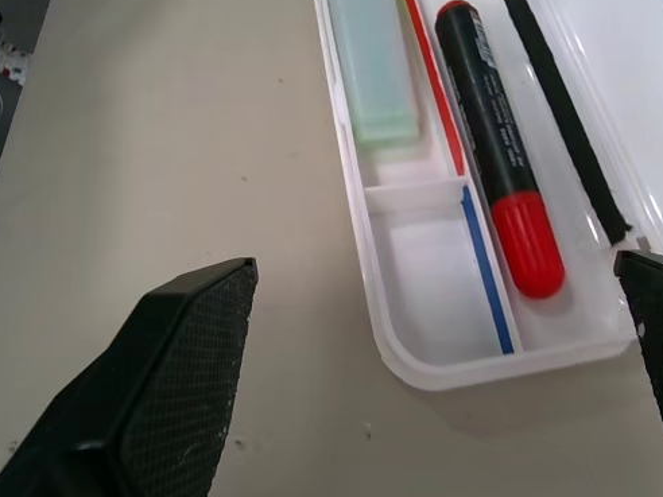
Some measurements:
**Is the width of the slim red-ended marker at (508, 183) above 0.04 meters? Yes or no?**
No

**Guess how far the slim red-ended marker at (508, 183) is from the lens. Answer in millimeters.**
Estimated at 188 millimeters.

